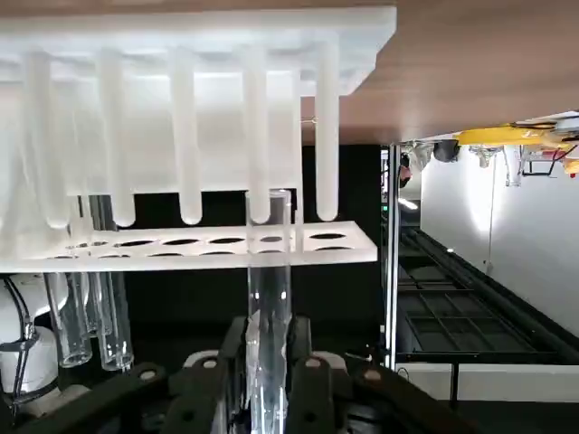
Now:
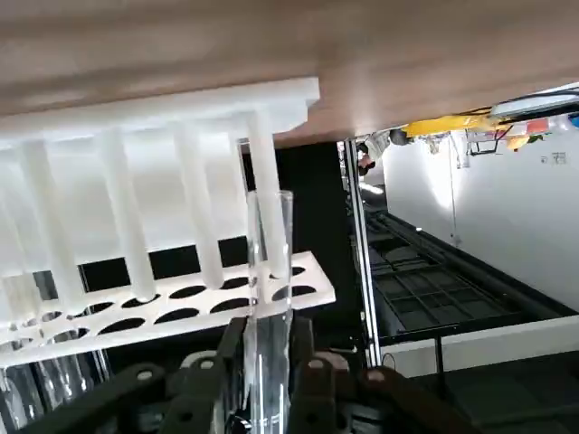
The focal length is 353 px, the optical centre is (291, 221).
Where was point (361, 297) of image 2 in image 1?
[383, 309]
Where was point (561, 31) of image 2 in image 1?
out of view
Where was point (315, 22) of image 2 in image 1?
out of view
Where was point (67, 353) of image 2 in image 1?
[112, 268]
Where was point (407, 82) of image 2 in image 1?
[496, 46]
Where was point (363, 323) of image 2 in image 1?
[381, 335]
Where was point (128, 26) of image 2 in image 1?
out of view
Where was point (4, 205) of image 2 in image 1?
[74, 124]
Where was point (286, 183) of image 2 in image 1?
hidden
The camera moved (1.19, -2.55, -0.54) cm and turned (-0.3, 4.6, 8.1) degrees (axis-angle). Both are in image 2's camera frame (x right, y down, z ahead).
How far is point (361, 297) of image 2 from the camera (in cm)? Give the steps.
Match in image 1: (383, 309)
Lens distortion: small
Without the rotation = (383, 309) rotated by (0.3, -4.6, -8.1) degrees = (364, 294)
Shift in x = 364 - 361 = 3 px, too small to triangulate
Estimated depth ≈ 147.3 cm
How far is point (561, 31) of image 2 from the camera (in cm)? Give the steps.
Match in image 1: out of view, so can't triangulate
Estimated depth ≈ 11.8 cm
